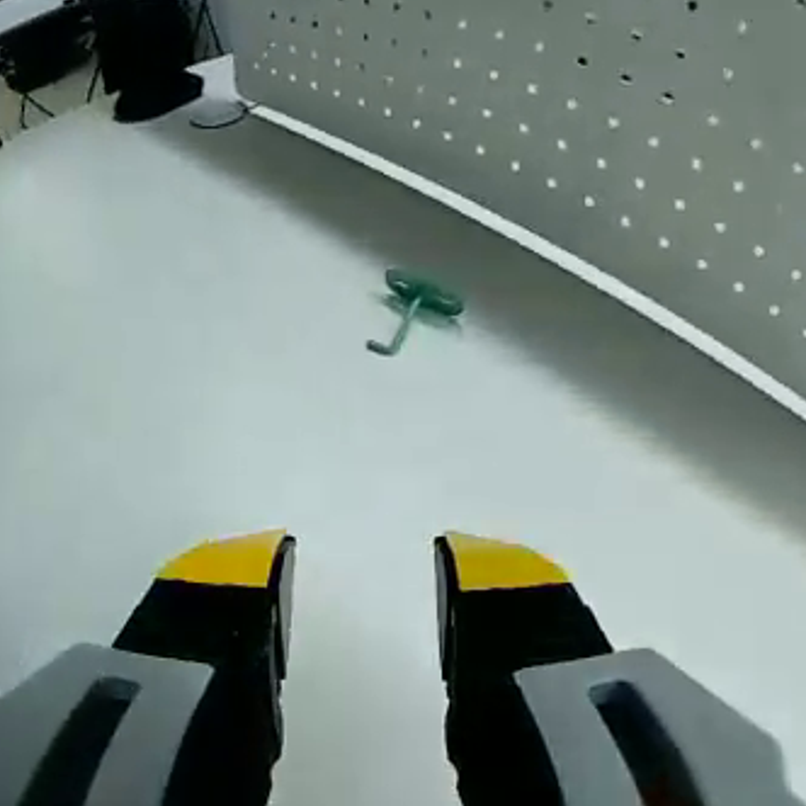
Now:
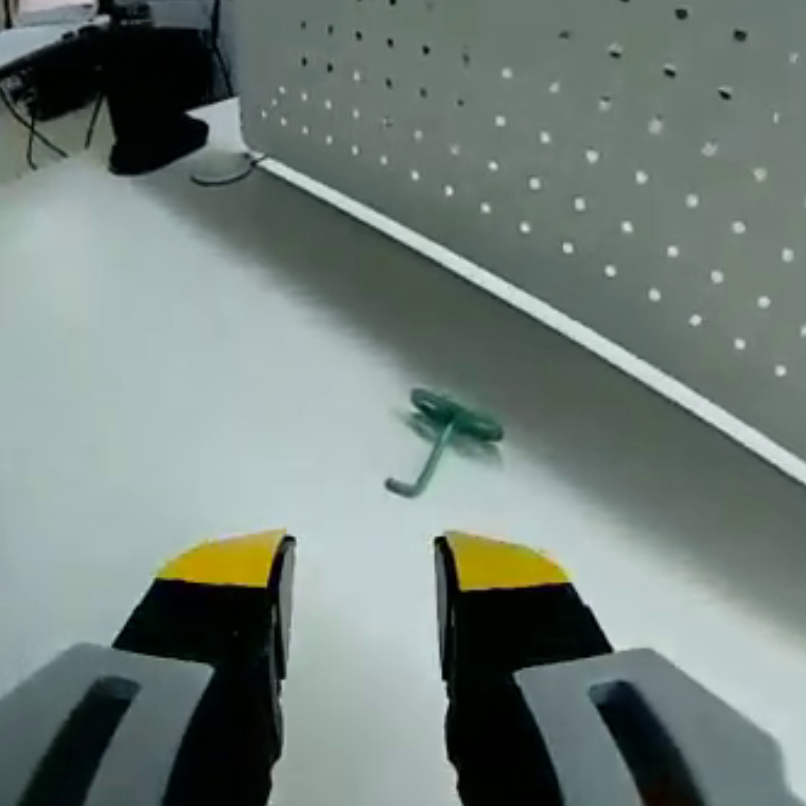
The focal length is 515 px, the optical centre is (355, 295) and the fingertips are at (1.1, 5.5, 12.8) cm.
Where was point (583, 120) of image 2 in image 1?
[560, 74]
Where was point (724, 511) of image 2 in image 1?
[681, 398]
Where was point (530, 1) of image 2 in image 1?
out of view
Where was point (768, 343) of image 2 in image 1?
[729, 264]
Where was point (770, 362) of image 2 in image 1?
[730, 280]
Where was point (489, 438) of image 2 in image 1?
[451, 312]
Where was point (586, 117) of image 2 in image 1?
[562, 72]
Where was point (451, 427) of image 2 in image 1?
[417, 302]
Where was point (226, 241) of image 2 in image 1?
[226, 175]
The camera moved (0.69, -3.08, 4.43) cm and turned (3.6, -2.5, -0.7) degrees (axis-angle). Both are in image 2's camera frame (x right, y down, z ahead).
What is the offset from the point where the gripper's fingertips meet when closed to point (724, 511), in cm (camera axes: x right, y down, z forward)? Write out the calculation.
In image 1: (681, 398)
Lens distortion: too large to triangulate
Depth by eye: about 17.7 cm
Right of the camera: about 17.0 cm
Down from the camera: about 10.0 cm
Offset = (right, down, depth) - fingertips = (17.0, 10.0, 17.7) - (1.1, 5.5, 12.8) = (15.9, 4.5, 4.9) cm
Between the fingers? no
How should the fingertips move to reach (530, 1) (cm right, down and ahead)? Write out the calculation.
In image 1: out of view, so can't triangulate
Depth by eye: about 19.9 cm
Right of the camera: about 8.0 cm
Down from the camera: about -13.5 cm
Offset = (right, down, depth) - fingertips = (8.0, -13.5, 19.9) - (1.1, 5.5, 12.8) = (6.9, -19.0, 7.1) cm
Between the fingers? no
